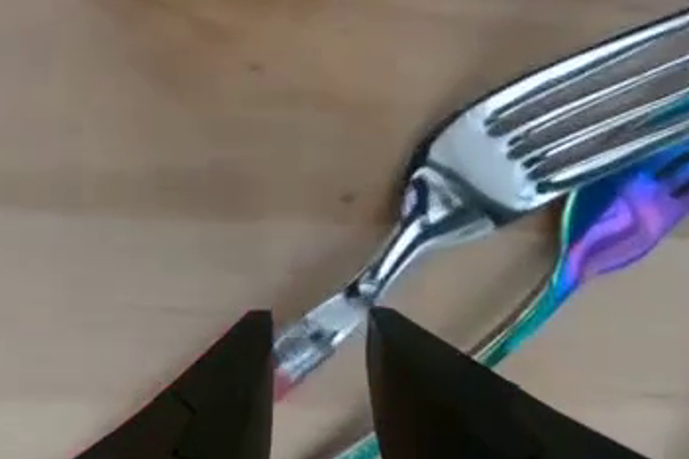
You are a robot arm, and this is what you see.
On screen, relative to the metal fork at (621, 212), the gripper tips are lower.
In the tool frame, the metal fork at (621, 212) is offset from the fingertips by 54 millimetres to the right, 17 millimetres up and 12 millimetres forward.
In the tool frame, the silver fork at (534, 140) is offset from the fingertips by 35 millimetres to the right, 31 millimetres up and 10 millimetres forward.
